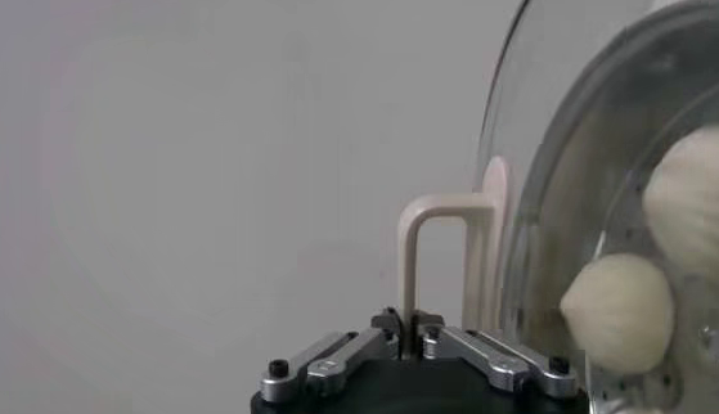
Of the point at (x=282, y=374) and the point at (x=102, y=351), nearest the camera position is the point at (x=282, y=374).
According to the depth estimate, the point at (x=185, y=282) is twenty-two inches from the camera.
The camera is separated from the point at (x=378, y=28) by twenty inches.
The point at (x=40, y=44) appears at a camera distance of twenty-one inches.
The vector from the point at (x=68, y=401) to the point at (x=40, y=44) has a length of eighteen inches.
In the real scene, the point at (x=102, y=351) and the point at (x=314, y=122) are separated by seventeen inches, point to point.
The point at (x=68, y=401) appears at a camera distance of twenty-three inches.
